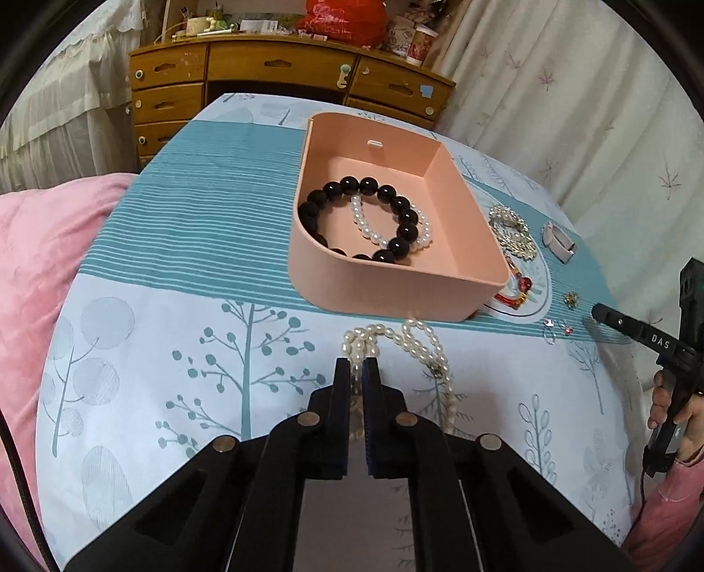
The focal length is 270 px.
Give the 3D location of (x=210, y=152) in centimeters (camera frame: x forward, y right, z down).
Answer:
(20.4, -13.2, -13.8)

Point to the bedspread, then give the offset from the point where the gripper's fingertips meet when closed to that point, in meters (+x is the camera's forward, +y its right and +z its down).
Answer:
(175,343), offset (-0.015, -0.089, -0.012)

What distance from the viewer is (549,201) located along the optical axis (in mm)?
407

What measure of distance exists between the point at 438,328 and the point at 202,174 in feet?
0.717

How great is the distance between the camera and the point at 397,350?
5.85 inches

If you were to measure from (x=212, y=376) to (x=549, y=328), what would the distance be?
26.3 centimetres

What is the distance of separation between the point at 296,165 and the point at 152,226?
0.134 meters

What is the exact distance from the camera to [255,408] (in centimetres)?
11.2

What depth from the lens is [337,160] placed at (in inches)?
9.24

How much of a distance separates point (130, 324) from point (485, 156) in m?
0.542

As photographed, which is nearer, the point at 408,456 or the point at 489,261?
the point at 408,456

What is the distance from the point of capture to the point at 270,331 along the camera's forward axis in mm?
135

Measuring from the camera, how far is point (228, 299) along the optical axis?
137 millimetres

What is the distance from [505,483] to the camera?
0.044 m

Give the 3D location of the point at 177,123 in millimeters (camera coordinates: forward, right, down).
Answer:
(695, -647, -652)

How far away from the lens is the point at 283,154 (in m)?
0.225

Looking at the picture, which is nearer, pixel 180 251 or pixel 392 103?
pixel 180 251

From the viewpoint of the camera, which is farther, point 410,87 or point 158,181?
point 410,87
